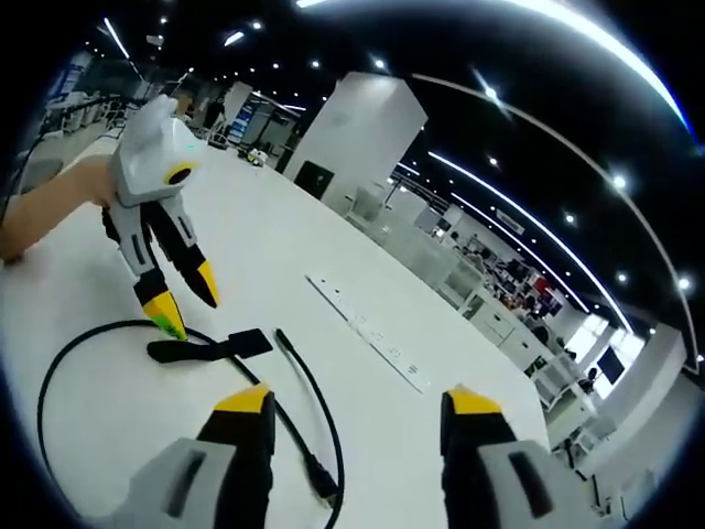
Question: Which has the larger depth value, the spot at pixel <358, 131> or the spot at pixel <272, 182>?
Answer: The spot at pixel <358, 131>.

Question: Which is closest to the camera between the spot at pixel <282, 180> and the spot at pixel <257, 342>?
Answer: The spot at pixel <257, 342>.

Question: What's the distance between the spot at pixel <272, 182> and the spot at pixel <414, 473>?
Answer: Approx. 1.21 metres.

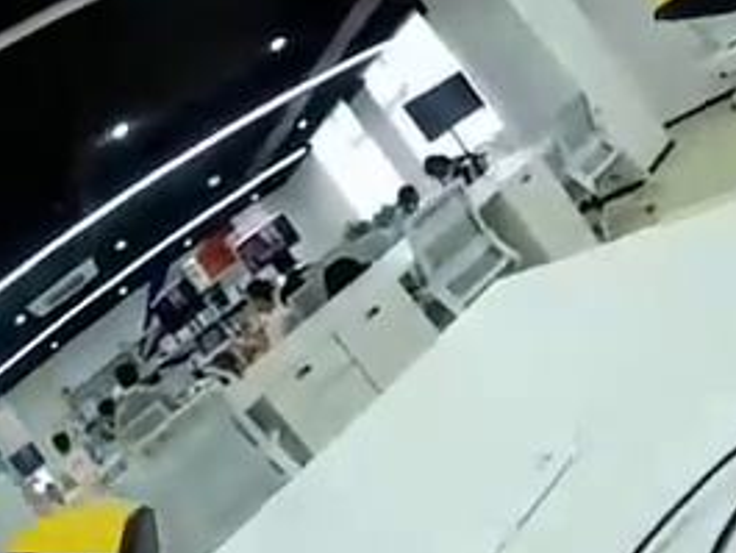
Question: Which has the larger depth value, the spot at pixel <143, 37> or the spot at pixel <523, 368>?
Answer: The spot at pixel <143, 37>.

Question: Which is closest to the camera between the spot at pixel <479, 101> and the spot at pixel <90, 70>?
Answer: The spot at pixel <90, 70>.

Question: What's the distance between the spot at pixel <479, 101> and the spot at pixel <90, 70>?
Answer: Approx. 2.91 metres.

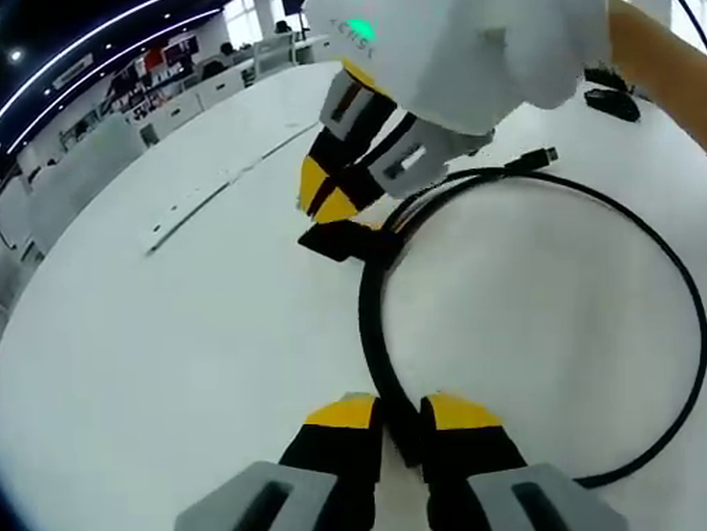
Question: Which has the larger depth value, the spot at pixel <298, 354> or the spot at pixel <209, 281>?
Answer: The spot at pixel <209, 281>.

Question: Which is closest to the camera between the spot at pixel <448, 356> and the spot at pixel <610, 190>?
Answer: The spot at pixel <448, 356>.

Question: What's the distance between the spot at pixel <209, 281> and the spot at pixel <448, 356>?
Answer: Approx. 0.18 metres.

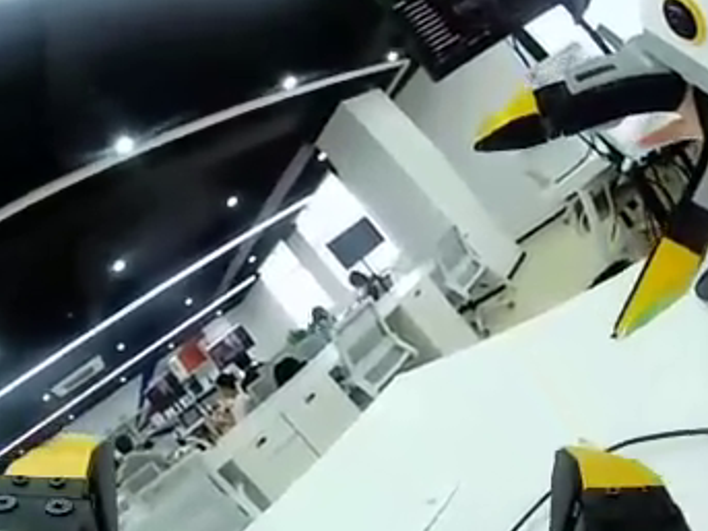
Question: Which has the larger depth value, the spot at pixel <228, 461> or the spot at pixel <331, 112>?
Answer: The spot at pixel <331, 112>.

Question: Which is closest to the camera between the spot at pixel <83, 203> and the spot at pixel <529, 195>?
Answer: The spot at pixel <83, 203>.

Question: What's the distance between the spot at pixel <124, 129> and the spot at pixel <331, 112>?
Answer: Approx. 2.75 metres.

